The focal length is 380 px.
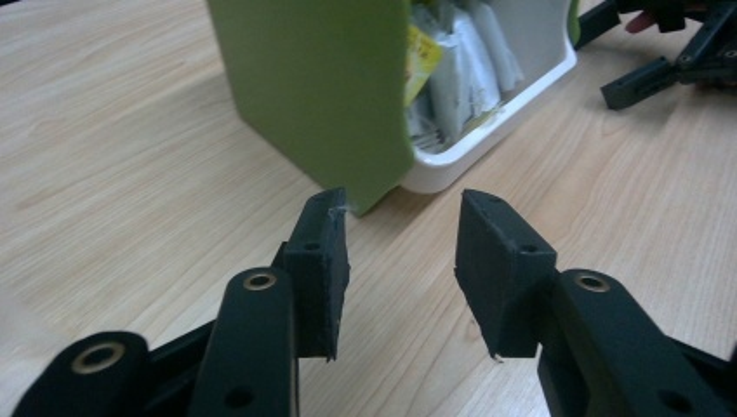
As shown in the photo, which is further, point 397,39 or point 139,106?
point 139,106

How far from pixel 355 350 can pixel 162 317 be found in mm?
90

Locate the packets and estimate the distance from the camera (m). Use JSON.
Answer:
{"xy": [461, 70], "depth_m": 0.184}

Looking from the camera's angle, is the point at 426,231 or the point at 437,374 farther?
the point at 426,231

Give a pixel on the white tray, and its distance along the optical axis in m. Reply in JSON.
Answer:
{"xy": [487, 138], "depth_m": 0.167}

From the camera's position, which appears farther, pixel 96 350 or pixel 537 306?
pixel 537 306

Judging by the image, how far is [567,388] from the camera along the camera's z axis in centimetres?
6.6

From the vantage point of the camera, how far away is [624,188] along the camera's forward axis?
23.2 cm

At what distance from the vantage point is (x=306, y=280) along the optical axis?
3.02 inches

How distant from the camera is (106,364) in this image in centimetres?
5.4

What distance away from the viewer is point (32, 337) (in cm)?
16.4

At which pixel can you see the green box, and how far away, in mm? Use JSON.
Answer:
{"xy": [322, 86], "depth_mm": 161}

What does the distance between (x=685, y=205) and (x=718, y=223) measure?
0.059 ft

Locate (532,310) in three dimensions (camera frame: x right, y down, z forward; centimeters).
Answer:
(3.3, 2.1, 7.7)

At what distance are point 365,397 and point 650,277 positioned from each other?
0.520 feet

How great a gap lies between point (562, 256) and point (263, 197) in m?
0.168

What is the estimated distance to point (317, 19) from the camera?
13.9 cm

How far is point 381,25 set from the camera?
4.63 inches

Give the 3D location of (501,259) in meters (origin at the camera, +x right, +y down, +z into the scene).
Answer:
(0.028, 0.011, 0.078)

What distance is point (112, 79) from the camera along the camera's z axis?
27.7 centimetres
